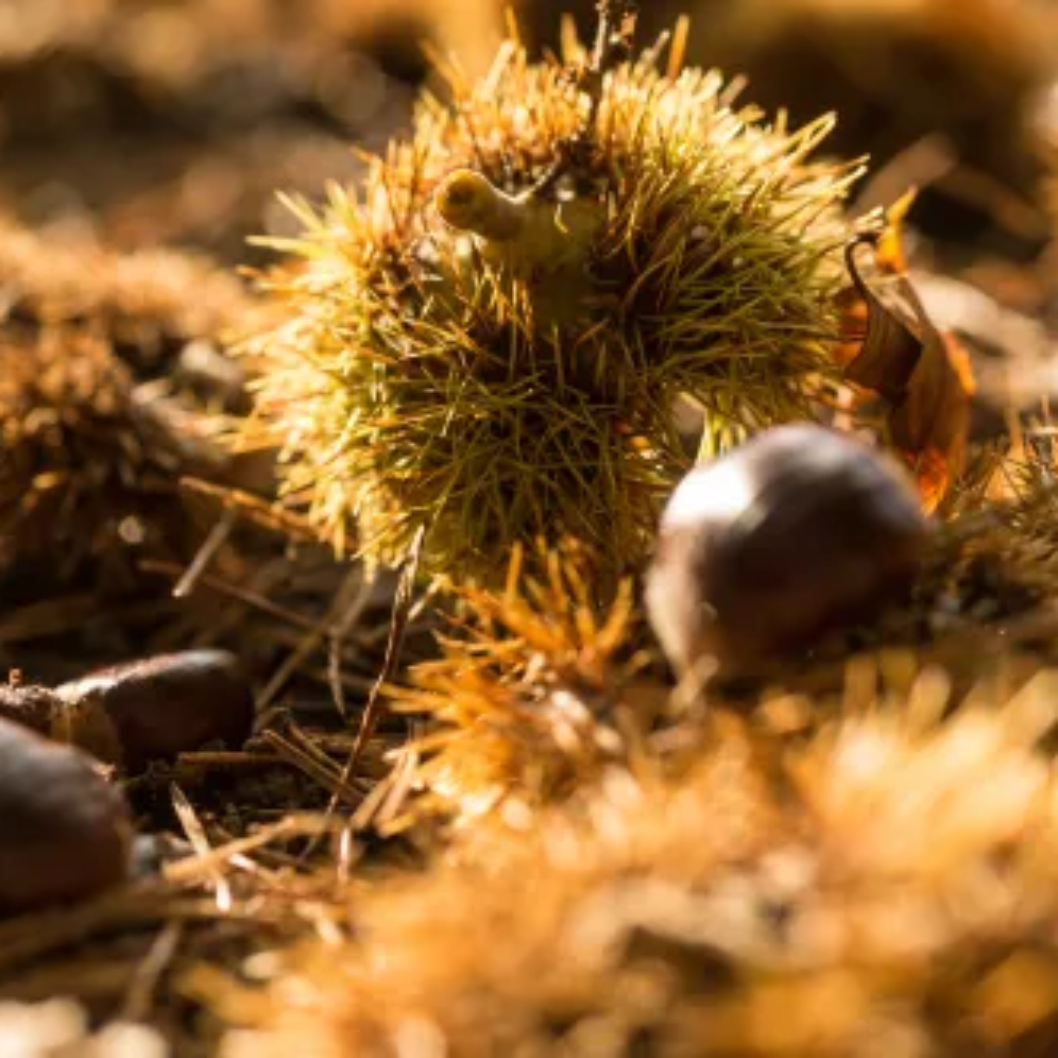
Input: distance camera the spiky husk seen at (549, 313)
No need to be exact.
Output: The z-distance from the camera to the spiky husk seen at (549, 313) is 25 centimeters.
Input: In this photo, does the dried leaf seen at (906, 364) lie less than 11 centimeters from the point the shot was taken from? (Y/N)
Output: N.
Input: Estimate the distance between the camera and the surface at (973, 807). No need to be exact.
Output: The estimated depth of the surface at (973, 807) from the camera is 18 centimeters.
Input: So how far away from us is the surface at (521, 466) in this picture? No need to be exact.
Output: The z-distance from the camera to the surface at (521, 466) is 25 centimeters.
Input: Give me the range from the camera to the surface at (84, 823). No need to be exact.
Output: From where the picture was taken, the surface at (84, 823) is about 21 centimeters away.
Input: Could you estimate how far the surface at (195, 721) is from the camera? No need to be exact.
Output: The distance from the camera to the surface at (195, 721) is 25 centimeters.
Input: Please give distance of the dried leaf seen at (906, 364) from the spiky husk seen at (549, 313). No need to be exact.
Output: distance from the dried leaf seen at (906, 364) to the spiky husk seen at (549, 313) is roughly 4 centimeters
